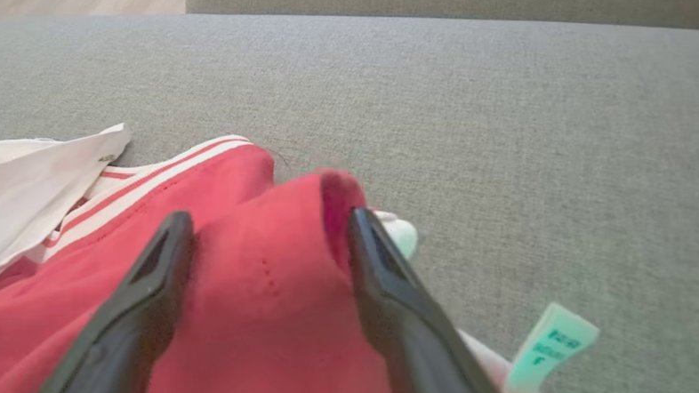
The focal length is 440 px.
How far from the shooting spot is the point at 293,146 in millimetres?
218

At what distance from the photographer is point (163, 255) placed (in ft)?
0.298

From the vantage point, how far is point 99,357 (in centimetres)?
6.7

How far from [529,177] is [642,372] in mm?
80

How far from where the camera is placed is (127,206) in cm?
16.4

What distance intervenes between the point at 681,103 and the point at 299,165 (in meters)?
0.176

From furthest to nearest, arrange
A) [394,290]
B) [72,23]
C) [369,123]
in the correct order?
1. [72,23]
2. [369,123]
3. [394,290]

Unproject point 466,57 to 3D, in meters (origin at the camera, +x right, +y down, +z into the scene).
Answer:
(0.065, -0.079, 0.263)

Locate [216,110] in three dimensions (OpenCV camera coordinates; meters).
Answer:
(-0.076, -0.050, 0.244)

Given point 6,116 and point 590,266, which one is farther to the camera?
point 6,116

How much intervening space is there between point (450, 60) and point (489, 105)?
0.047m

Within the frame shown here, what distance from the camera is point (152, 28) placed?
336 millimetres

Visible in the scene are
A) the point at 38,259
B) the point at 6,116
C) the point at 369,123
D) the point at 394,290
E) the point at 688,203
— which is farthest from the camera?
the point at 6,116

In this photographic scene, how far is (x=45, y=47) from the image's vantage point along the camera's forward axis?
1.102ft

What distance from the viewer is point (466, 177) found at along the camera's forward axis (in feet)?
0.655

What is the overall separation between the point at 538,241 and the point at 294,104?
0.137m

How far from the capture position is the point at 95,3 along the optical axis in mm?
1223

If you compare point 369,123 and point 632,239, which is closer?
point 632,239

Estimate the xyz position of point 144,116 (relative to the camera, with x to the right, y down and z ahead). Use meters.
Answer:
(-0.123, -0.049, 0.248)

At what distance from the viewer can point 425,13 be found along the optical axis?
447 millimetres

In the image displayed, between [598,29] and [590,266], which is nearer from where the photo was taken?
[590,266]

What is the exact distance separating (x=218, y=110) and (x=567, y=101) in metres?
0.178

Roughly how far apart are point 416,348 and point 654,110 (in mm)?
203
